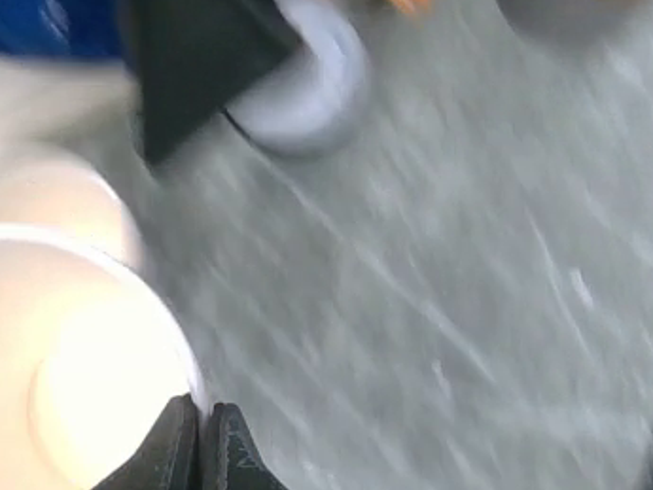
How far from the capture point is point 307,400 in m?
0.447

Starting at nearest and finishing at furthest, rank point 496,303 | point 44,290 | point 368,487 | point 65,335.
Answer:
point 44,290 → point 65,335 → point 368,487 → point 496,303

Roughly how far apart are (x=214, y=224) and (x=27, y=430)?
0.967 feet

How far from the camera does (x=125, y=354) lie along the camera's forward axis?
0.189 m

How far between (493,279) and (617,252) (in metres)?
0.082

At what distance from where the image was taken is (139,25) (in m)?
0.251

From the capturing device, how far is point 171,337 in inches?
5.30

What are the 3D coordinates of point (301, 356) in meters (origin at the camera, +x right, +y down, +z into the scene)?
(-0.016, 0.069, 0.454)

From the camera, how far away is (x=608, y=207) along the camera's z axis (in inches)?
19.77

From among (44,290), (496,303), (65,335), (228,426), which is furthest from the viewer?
(496,303)

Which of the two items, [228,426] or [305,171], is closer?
[228,426]

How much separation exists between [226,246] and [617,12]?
0.884 feet

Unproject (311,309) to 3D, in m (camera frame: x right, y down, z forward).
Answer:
(-0.010, 0.041, 0.464)

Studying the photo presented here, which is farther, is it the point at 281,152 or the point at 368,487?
the point at 281,152

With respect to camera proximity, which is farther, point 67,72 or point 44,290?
point 67,72

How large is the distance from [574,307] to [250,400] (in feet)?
0.689

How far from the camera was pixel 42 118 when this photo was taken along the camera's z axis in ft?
1.525

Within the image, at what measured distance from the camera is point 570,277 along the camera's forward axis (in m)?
0.486

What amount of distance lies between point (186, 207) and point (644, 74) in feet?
1.038

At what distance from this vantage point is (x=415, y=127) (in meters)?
0.506

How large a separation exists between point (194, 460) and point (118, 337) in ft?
0.281

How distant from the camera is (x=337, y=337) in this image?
0.460 meters

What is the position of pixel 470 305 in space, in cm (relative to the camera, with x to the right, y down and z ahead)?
(8.9, 3.9, 47.4)
